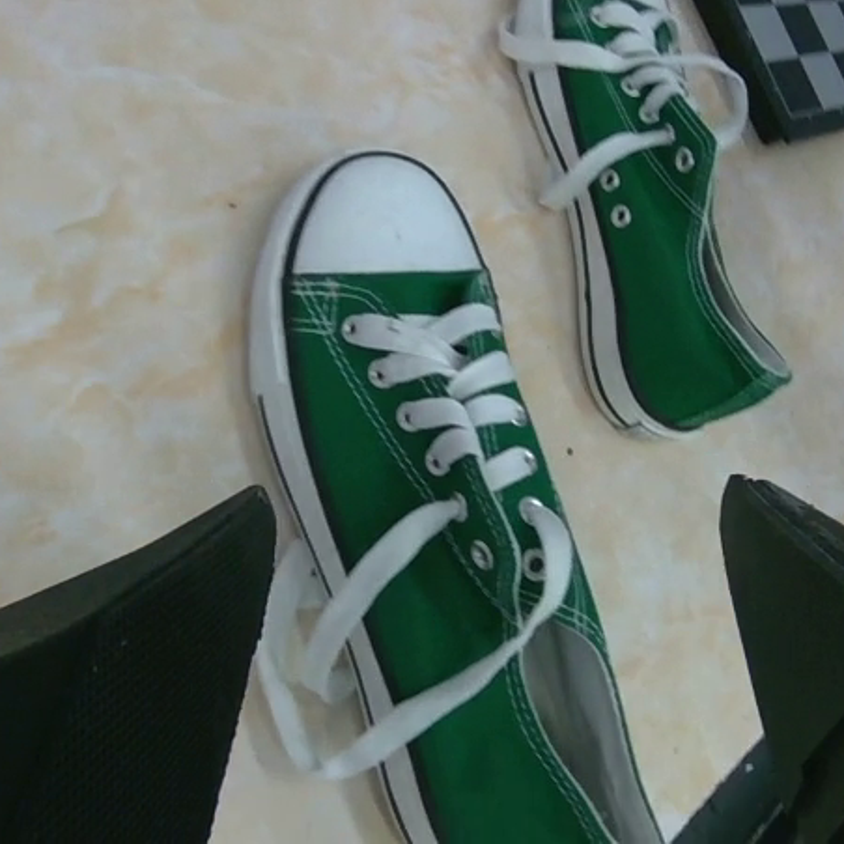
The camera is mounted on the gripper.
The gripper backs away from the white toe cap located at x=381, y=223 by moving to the right.
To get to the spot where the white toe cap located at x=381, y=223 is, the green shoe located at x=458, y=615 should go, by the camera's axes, 1.1 in to the left, 5.1 in up and 1.1 in forward.
